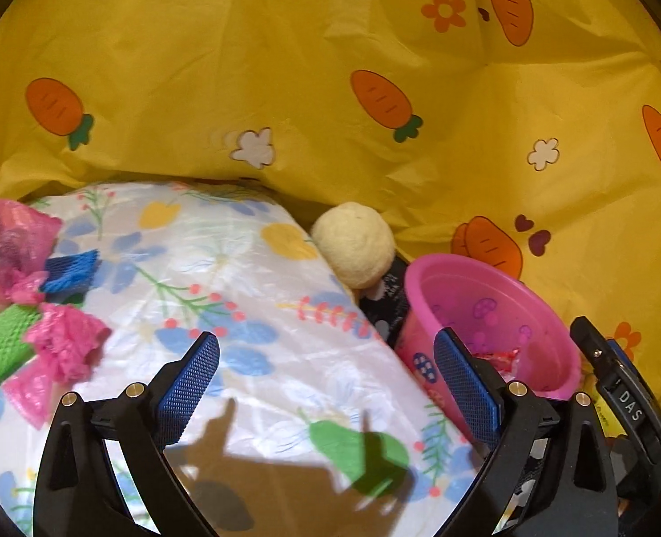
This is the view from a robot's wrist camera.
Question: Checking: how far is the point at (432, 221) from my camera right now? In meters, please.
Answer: Approximately 0.553 meters.

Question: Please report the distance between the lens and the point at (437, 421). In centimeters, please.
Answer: Roughly 20.4 centimeters from the viewpoint.

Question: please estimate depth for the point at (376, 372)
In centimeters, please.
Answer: 23.8 centimeters from the camera.

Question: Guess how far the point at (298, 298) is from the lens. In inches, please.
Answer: Depth: 11.3 inches.

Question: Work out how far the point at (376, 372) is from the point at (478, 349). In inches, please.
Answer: That's roughly 9.5 inches.

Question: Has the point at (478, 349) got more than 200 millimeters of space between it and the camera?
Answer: Yep.

